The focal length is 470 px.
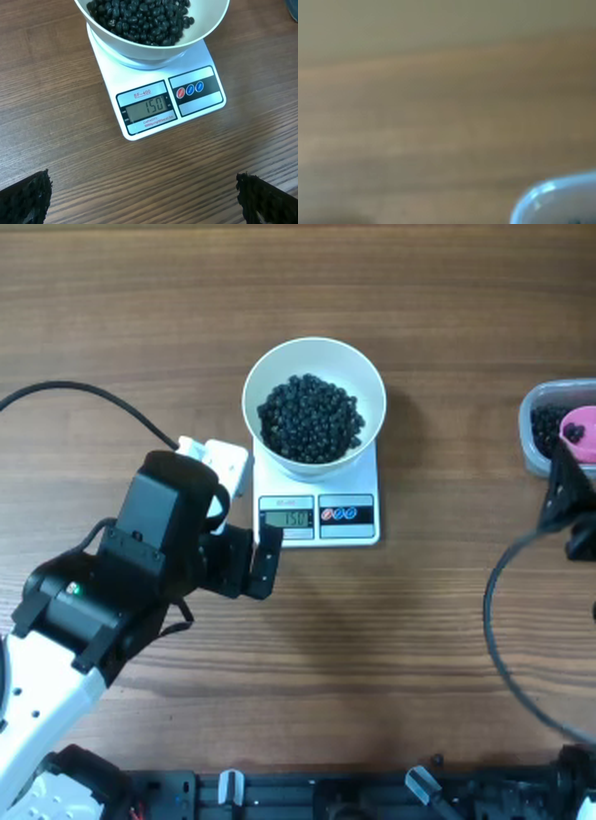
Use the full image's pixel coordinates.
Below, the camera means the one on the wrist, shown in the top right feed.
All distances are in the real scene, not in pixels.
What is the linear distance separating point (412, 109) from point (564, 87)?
0.174 metres

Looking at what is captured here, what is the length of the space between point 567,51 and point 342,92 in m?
0.283

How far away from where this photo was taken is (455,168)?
463 mm

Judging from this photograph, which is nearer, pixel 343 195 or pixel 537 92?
pixel 343 195

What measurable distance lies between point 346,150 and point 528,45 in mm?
255

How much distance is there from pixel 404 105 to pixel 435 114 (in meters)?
0.043

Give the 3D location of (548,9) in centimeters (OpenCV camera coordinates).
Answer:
(12.8, -12.8, 57.3)

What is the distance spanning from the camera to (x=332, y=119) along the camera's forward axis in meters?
0.561

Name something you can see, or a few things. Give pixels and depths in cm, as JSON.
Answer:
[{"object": "tub", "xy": [535, 218], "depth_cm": 32.8}]

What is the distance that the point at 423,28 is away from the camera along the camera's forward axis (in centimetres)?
60.7

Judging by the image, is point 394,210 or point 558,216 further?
point 394,210

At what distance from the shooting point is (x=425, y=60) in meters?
0.615

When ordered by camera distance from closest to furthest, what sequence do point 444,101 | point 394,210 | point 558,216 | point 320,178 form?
point 558,216 → point 394,210 → point 320,178 → point 444,101

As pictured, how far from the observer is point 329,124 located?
21.88 inches

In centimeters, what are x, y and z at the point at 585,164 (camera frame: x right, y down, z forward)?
(12.9, 4.9, 43.1)

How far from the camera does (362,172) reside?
1.598 feet

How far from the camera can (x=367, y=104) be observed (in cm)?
57.0

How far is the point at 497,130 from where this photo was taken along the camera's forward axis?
49.1 cm
